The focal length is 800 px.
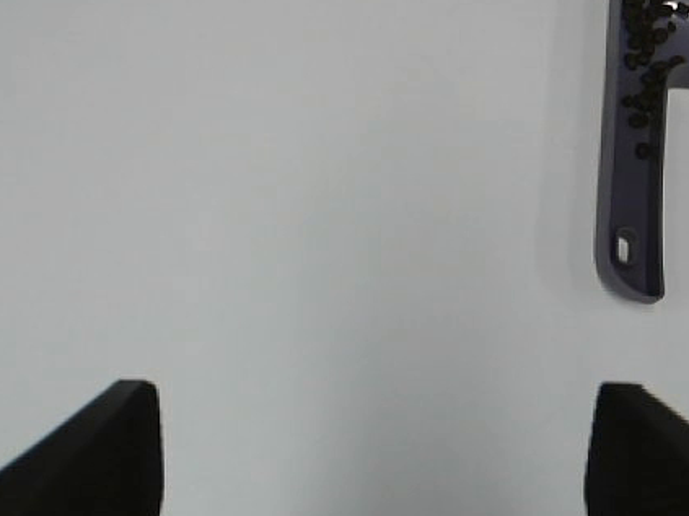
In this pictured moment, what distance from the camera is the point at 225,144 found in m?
0.436

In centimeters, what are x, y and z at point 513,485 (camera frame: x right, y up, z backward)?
(7.6, -10.3, -36.5)

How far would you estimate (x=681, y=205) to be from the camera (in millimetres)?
424

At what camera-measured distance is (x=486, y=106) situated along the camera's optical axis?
0.448 meters

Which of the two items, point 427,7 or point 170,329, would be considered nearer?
point 170,329

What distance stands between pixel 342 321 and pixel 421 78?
0.152 metres

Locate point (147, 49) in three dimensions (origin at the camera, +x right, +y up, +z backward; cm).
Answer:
(-11.2, 11.9, -46.0)

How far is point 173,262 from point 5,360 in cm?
8.8

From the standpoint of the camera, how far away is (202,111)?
44.4 cm

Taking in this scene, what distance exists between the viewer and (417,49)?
1.515 feet

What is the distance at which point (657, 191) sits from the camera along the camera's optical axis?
413 millimetres

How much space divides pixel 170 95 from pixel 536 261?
0.719 feet

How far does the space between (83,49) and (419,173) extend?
8.00 inches

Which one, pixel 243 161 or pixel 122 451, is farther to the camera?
pixel 243 161

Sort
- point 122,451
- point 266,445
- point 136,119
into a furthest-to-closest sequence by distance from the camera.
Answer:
1. point 136,119
2. point 266,445
3. point 122,451

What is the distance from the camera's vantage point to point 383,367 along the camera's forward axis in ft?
1.269

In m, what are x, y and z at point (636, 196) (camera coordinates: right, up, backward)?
(0.155, 0.033, -0.421)

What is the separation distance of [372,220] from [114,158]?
0.462ft

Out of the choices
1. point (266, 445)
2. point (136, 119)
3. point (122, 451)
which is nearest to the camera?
point (122, 451)

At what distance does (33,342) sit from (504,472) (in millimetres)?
228

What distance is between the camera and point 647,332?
1.295 ft

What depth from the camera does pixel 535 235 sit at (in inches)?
16.40

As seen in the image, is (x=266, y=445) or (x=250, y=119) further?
(x=250, y=119)
